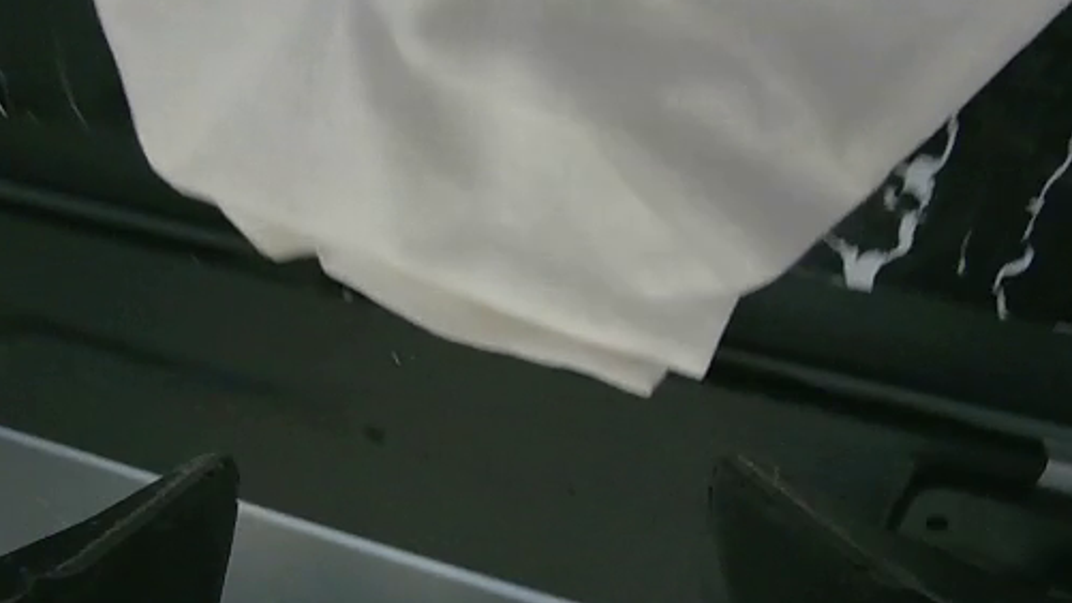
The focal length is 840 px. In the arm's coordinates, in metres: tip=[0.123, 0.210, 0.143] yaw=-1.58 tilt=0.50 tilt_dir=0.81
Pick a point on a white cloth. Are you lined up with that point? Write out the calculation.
White cloth: pixel (555, 93)
Spot straight below the gripper: (626, 237)
Error right in the picture: about -0.023 m
Error up in the picture: about 0.040 m
Picture right, in the arm's axes = (cos(yaw), sin(yaw)) = (cos(-1.58), sin(-1.58)) = (-0.009, -1.000)
Picture up, in the arm's axes = (-sin(yaw), cos(yaw)) = (1.000, -0.009)
Move = error right * picture right + error up * picture up = -0.023 * (-0.009, -1.000) + 0.040 * (1.000, -0.009) = (0.040, 0.023) m
Goal = tip + move = (0.123, 0.210) + (0.040, 0.023) = (0.163, 0.233) m
Distance to move = sqrt(0.040^2 + 0.023^2) = 0.046 m
Lined up (within 0.02 m)? 0.046 >= 0.02, so no
